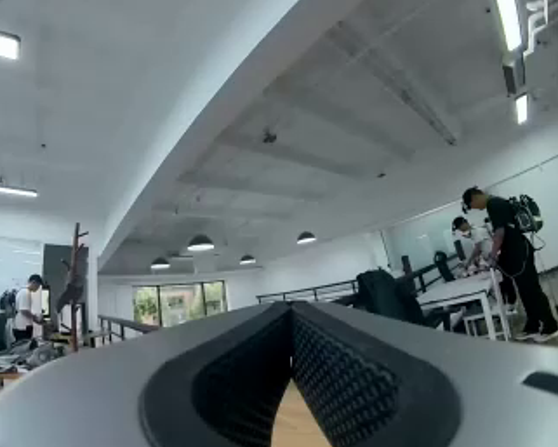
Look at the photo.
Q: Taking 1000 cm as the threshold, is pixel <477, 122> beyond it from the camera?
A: No.
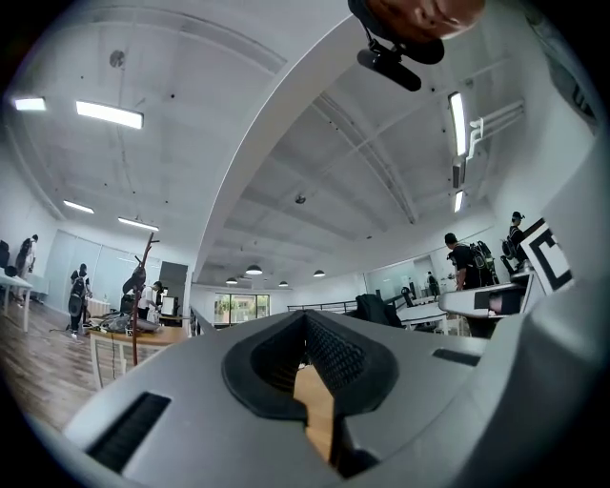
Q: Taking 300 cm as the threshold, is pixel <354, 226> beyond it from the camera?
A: Yes.
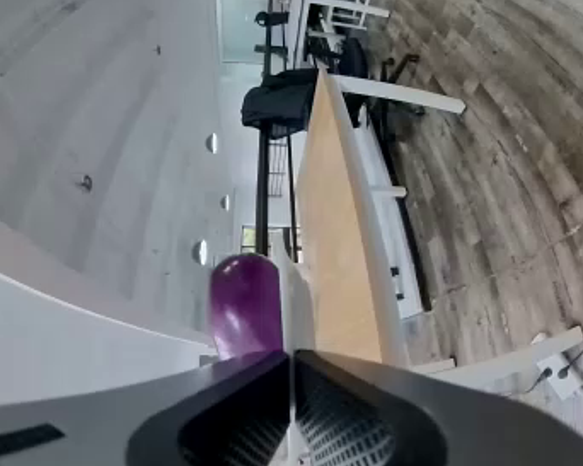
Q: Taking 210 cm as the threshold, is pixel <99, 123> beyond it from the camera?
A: Yes.
